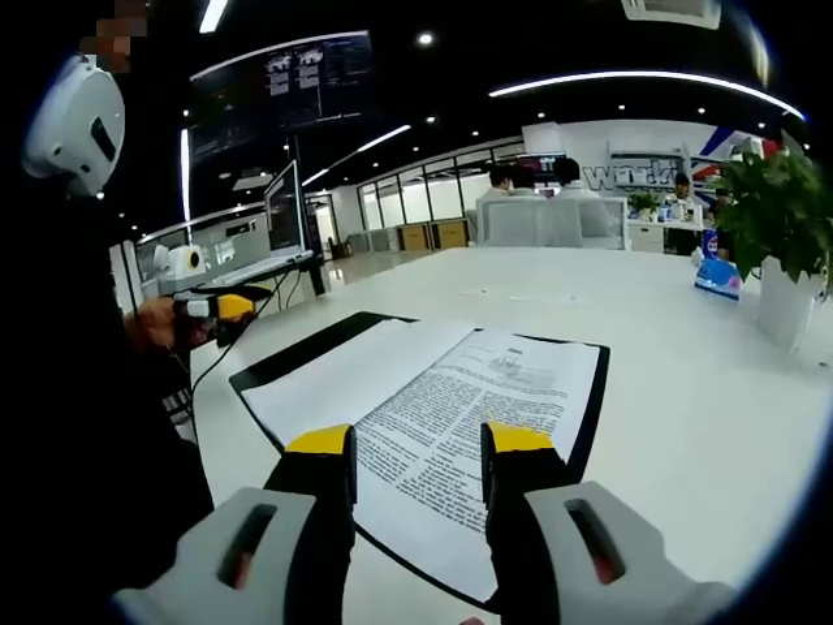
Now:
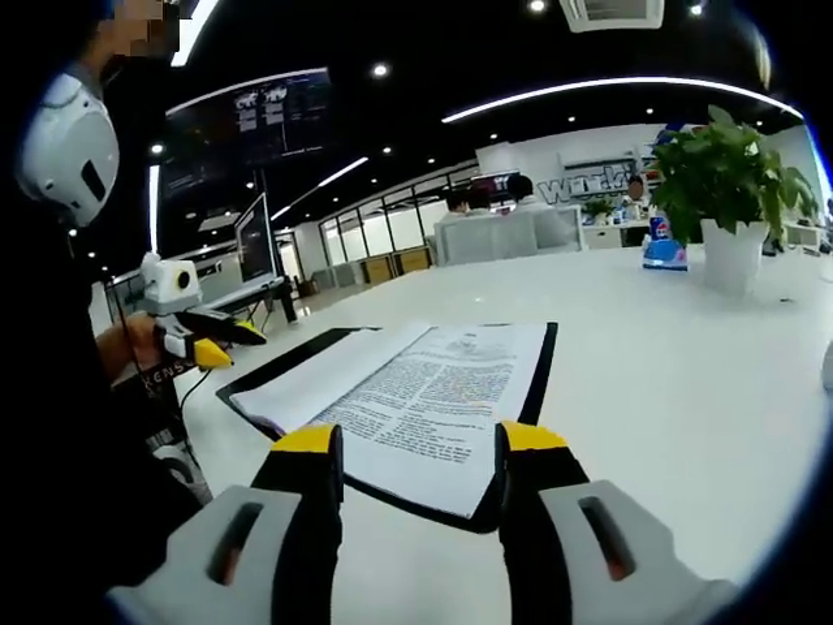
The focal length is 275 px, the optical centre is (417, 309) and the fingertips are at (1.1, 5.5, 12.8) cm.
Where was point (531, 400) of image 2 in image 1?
[577, 451]
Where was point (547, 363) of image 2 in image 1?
[597, 406]
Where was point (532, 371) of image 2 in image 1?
[581, 416]
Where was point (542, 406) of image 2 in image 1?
[588, 459]
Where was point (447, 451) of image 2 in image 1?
[476, 517]
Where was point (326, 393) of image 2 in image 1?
[345, 407]
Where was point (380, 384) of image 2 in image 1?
[408, 407]
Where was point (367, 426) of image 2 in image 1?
[389, 465]
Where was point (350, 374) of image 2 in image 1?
[374, 386]
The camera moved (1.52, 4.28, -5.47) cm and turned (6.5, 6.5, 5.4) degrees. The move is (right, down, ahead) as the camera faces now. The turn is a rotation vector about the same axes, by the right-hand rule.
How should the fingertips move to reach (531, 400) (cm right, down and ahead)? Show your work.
Same point in image 1: (577, 451)
Lens distortion: too large to triangulate
Estimated depth ≈ 21.6 cm
Right of the camera ≈ 9.9 cm
Down from the camera ≈ 8.0 cm
From the fingertips = (right, down, depth) - fingertips = (9.9, 8.0, 21.6) - (1.1, 5.5, 12.8) = (8.8, 2.5, 8.8) cm
Between the fingers? no
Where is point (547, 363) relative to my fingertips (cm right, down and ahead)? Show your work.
Same point in image 1: (597, 406)
Lens distortion: too large to triangulate
Estimated depth ≈ 26.6 cm
Right of the camera ≈ 13.8 cm
Down from the camera ≈ 5.9 cm
From the fingertips = (right, down, depth) - fingertips = (13.8, 5.9, 26.6) - (1.1, 5.5, 12.8) = (12.7, 0.4, 13.8) cm
Between the fingers? no
